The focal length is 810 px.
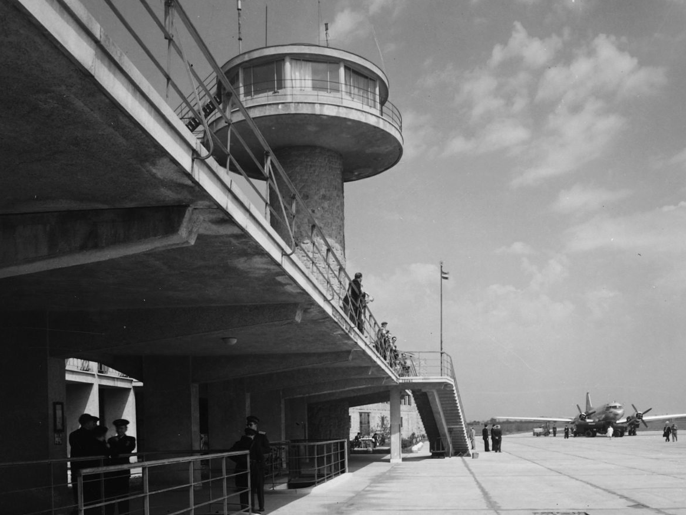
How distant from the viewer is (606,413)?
204 feet

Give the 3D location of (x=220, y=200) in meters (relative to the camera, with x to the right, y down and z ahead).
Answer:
(-1.17, -0.54, 7.75)

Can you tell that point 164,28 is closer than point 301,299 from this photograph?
Yes

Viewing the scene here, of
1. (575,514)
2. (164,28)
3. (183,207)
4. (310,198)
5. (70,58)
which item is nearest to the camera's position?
(70,58)

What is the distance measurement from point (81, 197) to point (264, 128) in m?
23.3

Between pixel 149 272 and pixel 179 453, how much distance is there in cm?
502

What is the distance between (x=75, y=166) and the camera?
637 centimetres

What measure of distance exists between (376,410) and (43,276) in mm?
59731

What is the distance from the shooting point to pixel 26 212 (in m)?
7.78

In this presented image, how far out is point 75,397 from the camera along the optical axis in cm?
3181

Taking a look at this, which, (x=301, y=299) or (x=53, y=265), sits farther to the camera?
(x=301, y=299)

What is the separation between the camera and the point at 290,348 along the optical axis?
19.5m

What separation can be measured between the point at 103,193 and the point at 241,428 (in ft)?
56.3

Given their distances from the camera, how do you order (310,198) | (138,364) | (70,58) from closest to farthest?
(70,58) < (138,364) < (310,198)

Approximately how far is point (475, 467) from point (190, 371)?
1047 cm

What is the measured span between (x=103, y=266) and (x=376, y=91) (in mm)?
23984

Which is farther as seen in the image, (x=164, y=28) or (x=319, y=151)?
(x=319, y=151)

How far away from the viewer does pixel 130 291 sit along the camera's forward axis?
1164 cm

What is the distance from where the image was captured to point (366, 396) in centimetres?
4083

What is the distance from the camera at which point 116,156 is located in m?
6.22

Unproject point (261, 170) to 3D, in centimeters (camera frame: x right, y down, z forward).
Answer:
(-96, -104, 966)

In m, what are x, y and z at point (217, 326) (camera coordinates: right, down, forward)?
(-2.08, 1.15, 13.55)

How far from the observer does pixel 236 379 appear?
23.4 meters
